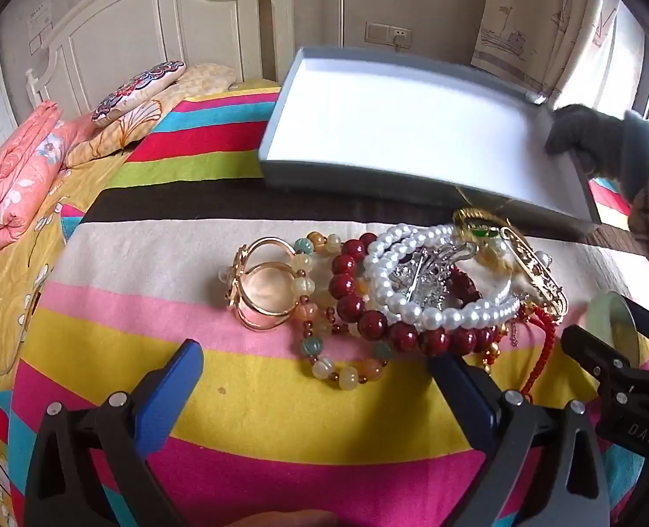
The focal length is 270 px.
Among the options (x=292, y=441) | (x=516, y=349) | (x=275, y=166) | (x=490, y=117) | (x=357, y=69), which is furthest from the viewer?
(x=357, y=69)

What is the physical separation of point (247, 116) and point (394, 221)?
221 millimetres

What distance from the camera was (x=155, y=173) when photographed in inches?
7.93

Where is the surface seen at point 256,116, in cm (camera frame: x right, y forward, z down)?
(-7.5, 26.5, -16.6)

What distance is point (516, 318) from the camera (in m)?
0.12

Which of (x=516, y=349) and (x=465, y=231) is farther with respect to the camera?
(x=465, y=231)

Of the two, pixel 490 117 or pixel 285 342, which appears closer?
pixel 285 342

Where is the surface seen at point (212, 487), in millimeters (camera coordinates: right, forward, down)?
(-45, 74, 92)

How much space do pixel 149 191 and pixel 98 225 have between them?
54 mm

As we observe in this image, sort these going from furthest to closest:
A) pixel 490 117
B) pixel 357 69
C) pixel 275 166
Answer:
pixel 357 69
pixel 490 117
pixel 275 166

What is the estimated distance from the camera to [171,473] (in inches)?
2.95

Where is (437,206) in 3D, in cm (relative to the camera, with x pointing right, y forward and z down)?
(7.8, 17.1, -3.9)

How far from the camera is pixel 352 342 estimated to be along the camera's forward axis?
11.8 centimetres

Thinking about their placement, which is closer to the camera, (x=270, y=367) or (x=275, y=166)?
(x=270, y=367)

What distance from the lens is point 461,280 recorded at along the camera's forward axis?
12.0cm

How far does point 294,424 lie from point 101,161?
896 mm

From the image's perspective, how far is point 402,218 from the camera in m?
0.17

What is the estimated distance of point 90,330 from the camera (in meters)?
0.11

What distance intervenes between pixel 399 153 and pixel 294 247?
106mm

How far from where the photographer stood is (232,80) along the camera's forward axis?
76.9 cm

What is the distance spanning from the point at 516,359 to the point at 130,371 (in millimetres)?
199

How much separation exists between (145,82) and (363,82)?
774 mm

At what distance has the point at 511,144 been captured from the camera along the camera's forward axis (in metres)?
0.18
